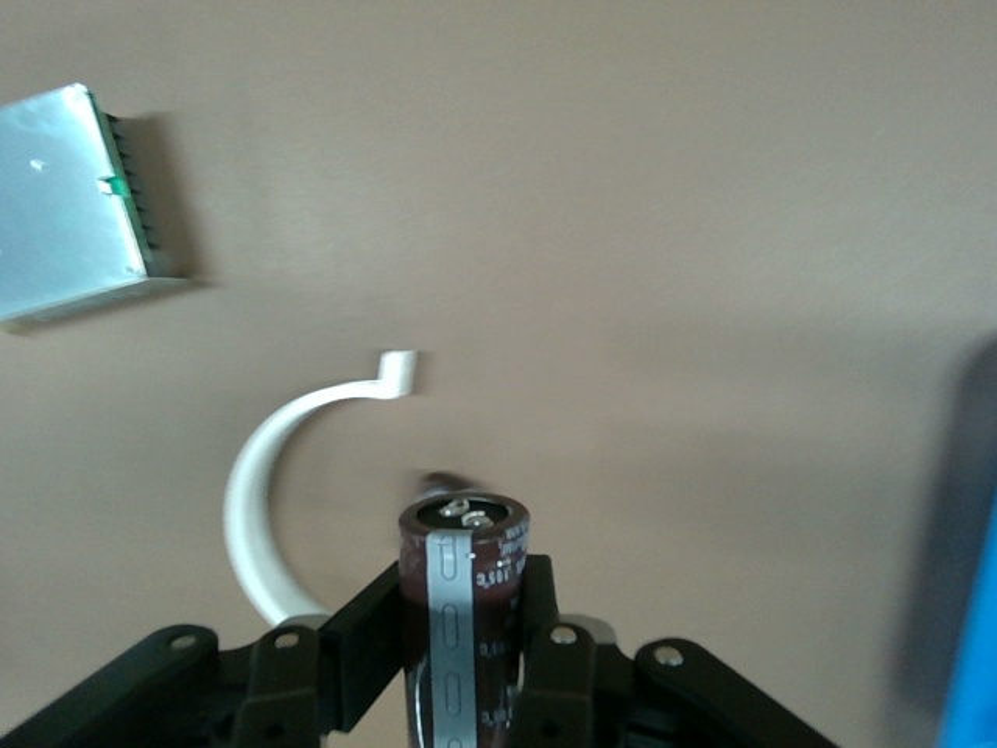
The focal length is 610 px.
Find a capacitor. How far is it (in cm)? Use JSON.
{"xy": [461, 561], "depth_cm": 12.5}
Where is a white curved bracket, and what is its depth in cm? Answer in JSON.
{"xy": [271, 588], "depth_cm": 34.6}
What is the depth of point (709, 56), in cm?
30.0
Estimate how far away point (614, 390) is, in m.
0.33
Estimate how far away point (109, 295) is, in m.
0.33
